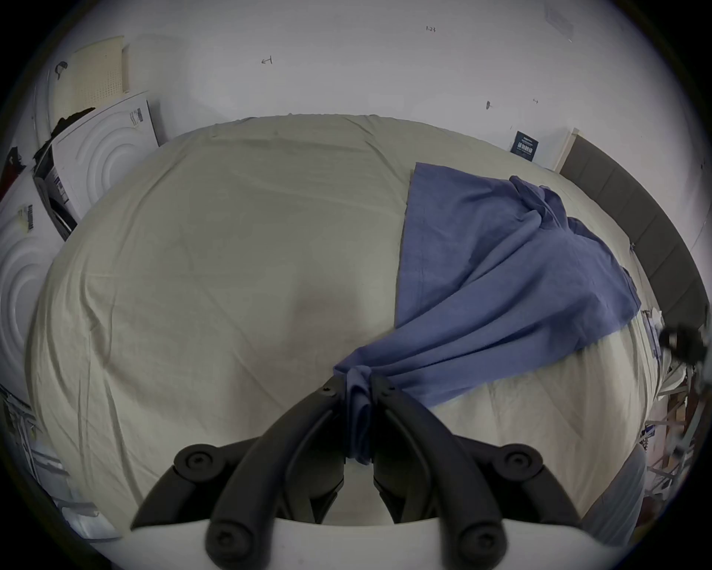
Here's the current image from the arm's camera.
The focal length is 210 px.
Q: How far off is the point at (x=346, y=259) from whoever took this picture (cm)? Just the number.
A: 17.2
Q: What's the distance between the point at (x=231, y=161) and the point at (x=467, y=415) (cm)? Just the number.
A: 45.8
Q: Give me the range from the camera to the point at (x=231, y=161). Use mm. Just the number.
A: 286
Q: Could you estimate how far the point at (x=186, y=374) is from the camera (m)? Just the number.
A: 0.107
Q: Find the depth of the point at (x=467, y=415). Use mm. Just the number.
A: 112
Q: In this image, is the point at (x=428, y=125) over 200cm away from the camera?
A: No.
